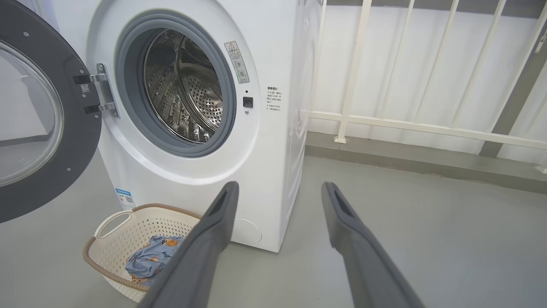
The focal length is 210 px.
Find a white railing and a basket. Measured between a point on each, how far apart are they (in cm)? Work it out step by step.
White railing: pixel (344, 118), depth: about 122.0 cm
Basket: pixel (154, 219), depth: about 64.2 cm
Difference in the image plane: about 87.5 cm
Depth difference = 122.0 - 64.2 = 57.8 cm
Total distance = sqrt(difference in the image plane^2 + depth difference^2) = sqrt(87.5^2 + 57.8^2) = 104.9 cm
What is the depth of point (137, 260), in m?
0.500
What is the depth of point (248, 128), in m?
0.481
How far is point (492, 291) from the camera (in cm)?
54.1
